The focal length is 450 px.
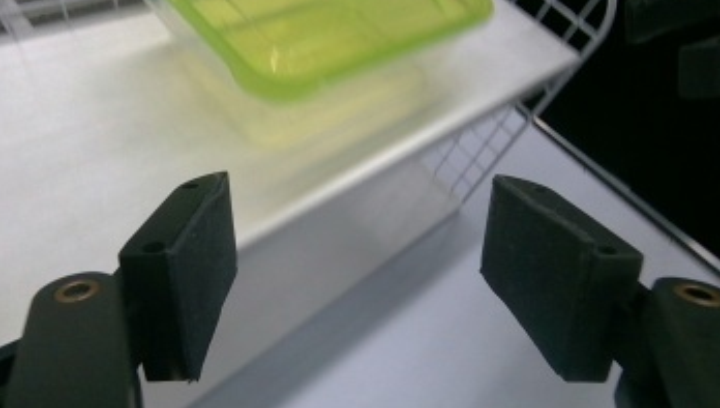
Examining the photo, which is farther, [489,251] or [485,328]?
[485,328]

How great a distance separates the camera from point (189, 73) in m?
0.238

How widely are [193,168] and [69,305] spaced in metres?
0.145

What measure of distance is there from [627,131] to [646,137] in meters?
0.023

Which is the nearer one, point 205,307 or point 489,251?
point 205,307

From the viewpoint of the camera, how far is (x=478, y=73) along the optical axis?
0.285m

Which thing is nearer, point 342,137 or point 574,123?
point 342,137

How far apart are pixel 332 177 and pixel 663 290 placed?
15.5cm

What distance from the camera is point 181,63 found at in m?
0.242

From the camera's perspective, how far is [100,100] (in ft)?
0.717

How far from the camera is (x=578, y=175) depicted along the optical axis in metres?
0.573

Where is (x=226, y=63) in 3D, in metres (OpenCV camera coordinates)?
(-0.054, -0.057, 0.179)

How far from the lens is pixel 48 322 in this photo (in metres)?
0.063

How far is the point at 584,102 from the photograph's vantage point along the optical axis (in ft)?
2.137

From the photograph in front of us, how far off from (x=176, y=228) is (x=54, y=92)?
7.53 inches

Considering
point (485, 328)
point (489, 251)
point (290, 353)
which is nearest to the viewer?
point (489, 251)

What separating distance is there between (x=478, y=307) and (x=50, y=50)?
382mm

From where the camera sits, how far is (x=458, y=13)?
23.8 cm

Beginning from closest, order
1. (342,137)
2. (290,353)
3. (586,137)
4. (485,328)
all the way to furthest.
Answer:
(342,137) < (290,353) < (485,328) < (586,137)

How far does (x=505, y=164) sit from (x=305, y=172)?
390 millimetres

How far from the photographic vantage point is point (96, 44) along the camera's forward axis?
23.9 centimetres

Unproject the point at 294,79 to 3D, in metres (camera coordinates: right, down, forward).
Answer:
(-0.026, -0.049, 0.179)

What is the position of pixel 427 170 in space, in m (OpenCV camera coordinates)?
(0.071, -0.035, 0.487)
